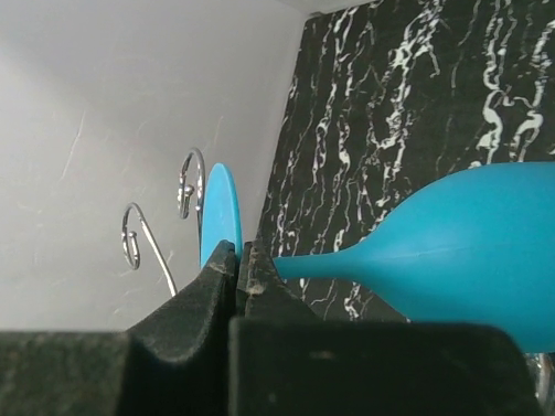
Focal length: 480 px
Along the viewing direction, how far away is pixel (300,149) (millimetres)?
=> Its depth is about 771 millimetres.
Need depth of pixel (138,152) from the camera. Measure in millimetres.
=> The camera is 715 millimetres from pixel (138,152).
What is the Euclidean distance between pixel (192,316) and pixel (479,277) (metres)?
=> About 0.117 metres apart.
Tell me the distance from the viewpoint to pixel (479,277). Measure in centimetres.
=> It's about 16.6 centimetres away.
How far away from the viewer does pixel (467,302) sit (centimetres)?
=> It's roughly 16.9 centimetres from the lens.
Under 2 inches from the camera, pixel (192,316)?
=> no
